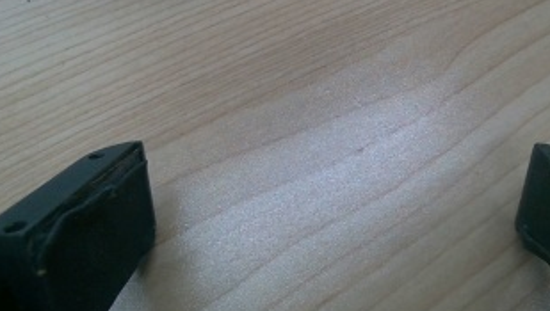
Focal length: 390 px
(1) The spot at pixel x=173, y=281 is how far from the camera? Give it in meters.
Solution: ~0.094 m
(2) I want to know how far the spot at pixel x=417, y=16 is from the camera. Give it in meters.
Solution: ~0.125 m
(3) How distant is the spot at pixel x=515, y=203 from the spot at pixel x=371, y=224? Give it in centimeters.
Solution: ~4.0 cm
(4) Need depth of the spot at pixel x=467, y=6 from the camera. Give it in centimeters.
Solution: ~12.6 cm
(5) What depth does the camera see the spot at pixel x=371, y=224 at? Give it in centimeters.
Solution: ~9.7 cm
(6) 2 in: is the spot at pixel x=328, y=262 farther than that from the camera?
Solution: yes
